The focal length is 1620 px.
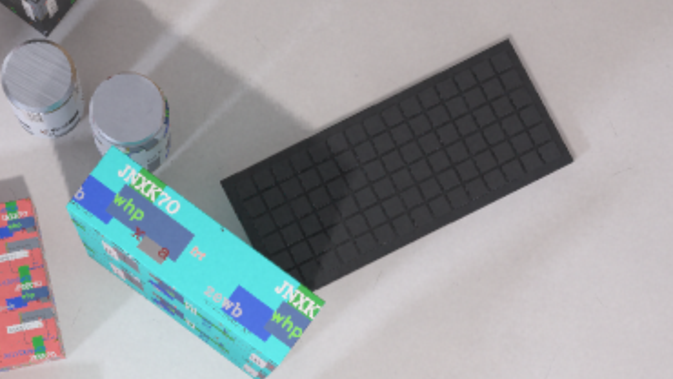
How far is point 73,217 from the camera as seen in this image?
4.044ft

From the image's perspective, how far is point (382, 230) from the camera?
1.503 m

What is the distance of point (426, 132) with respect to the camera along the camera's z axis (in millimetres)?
1525

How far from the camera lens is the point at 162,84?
1523 mm

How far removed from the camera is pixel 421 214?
59.41 inches

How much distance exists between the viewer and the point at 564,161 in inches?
60.33

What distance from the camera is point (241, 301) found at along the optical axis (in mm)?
1194

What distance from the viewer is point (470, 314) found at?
1.515m
